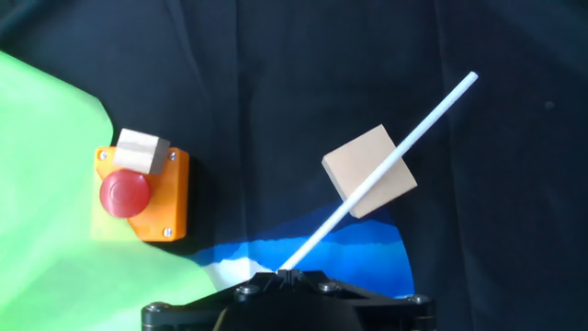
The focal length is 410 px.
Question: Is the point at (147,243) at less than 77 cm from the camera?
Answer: yes

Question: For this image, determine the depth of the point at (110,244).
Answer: around 36.6 cm

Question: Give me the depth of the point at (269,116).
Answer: around 42.2 cm

